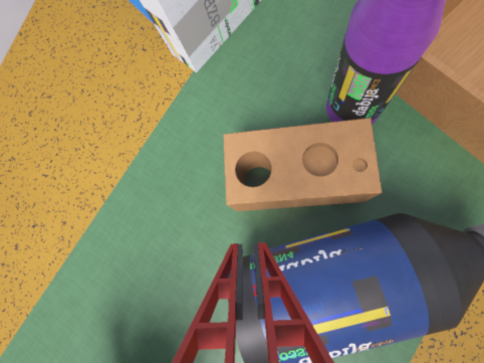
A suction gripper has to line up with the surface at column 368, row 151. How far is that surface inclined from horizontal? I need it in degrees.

0 degrees

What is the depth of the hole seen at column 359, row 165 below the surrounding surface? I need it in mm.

3mm

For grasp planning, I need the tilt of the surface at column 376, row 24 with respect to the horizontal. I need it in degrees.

71 degrees

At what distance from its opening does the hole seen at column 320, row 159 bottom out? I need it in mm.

7mm

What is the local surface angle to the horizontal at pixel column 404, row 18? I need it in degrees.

71 degrees

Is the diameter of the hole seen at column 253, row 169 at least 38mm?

no

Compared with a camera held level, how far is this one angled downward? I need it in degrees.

74 degrees

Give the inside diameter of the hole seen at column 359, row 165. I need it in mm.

9mm

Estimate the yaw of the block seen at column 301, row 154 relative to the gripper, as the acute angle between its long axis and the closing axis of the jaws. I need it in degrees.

1 degree

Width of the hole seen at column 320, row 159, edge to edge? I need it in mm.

24mm

